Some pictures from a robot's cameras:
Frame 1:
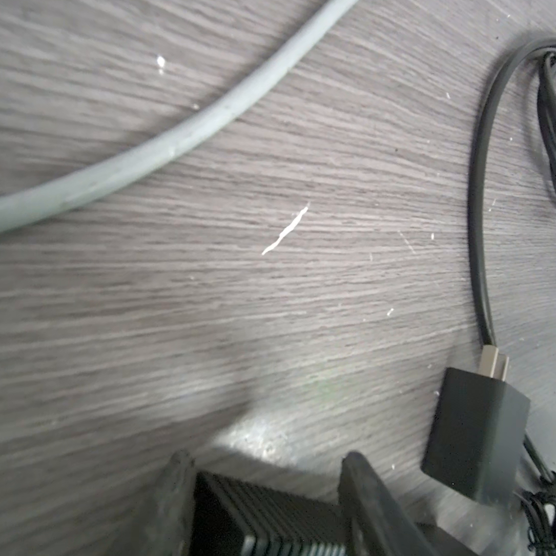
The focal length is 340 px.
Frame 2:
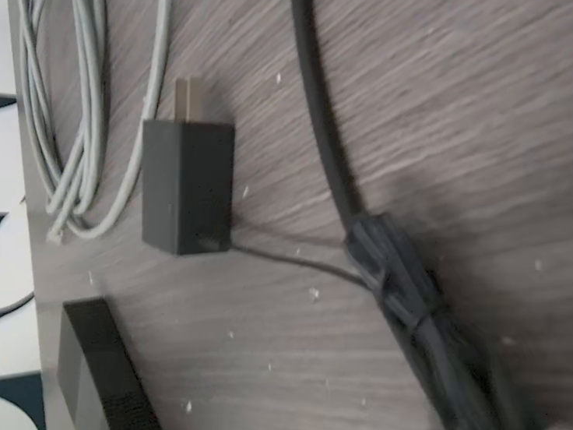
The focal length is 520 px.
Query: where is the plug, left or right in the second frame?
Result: Left
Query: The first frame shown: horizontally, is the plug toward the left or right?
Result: Right
